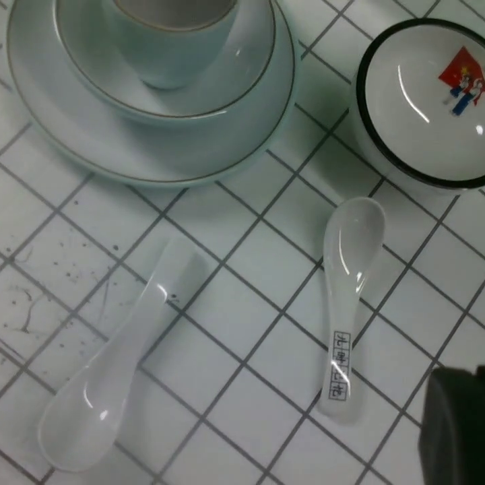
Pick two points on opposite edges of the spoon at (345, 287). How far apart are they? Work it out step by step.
Physical span ≈ 13.7 cm
Edges: (326, 414), (360, 197)
Span in pixels = sqrt((360 - 326)^2 + (414 - 197)^2) = 220 px
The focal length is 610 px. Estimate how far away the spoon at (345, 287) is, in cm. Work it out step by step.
Distance from the camera = focal length * physical span / span in pixels = 610 * 13.7 / 220 = 38.0 cm
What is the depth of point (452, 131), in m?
0.42
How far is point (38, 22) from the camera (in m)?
0.37
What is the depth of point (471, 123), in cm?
41.3
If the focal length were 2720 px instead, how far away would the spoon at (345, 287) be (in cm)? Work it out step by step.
Distance from the camera = focal length * physical span / span in pixels = 2720 * 13.7 / 220 = 169.4 cm
